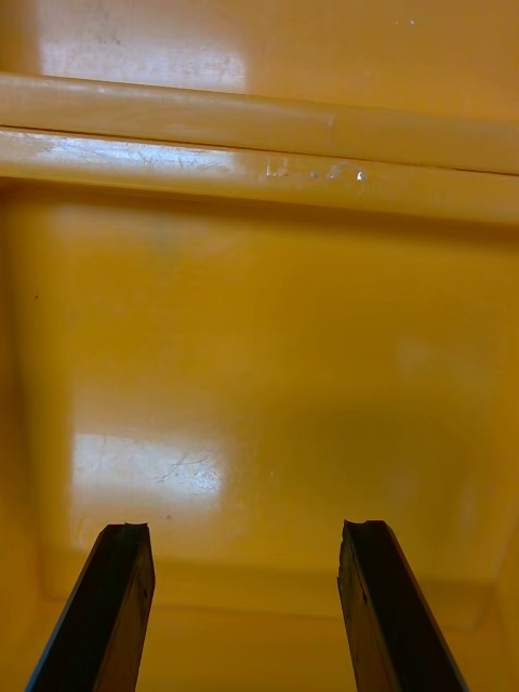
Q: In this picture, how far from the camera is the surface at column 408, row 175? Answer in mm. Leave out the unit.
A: 137
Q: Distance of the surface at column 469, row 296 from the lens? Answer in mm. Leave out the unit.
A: 214
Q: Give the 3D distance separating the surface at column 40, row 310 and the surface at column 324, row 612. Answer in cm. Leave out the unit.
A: 26.7
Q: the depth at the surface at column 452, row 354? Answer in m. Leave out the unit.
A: 0.224
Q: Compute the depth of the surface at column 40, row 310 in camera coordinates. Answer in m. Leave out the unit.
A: 0.220
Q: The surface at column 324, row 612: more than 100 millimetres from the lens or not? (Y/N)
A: Y
